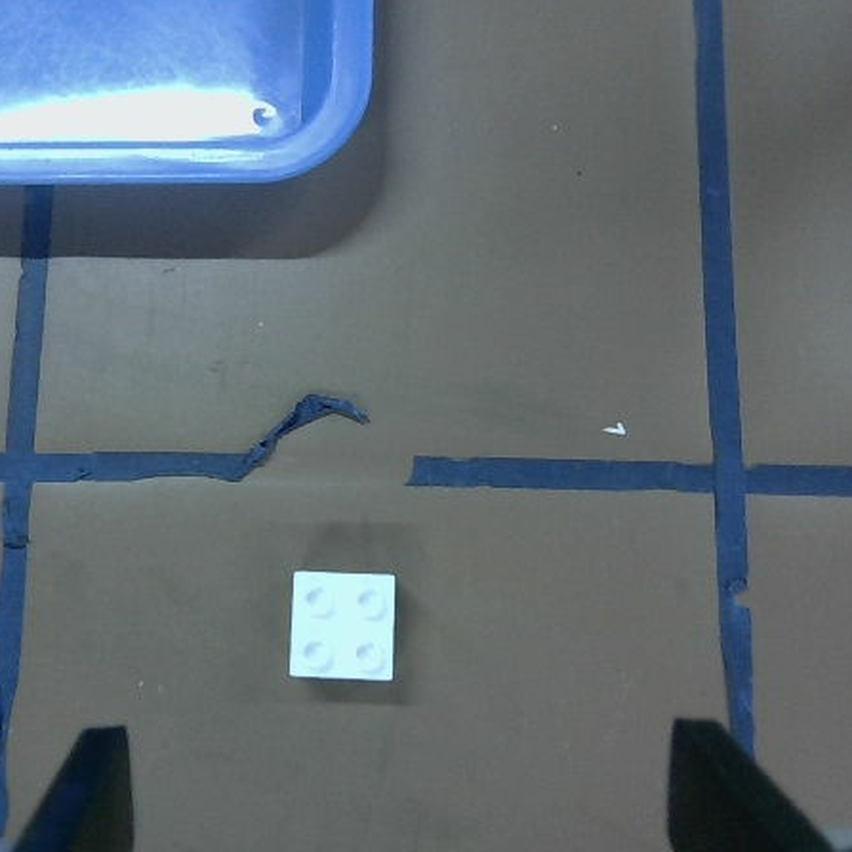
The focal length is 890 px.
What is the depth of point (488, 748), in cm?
28.4
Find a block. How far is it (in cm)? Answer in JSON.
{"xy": [340, 607], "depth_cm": 27.4}
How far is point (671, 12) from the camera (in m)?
0.32
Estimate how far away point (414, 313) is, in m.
0.31
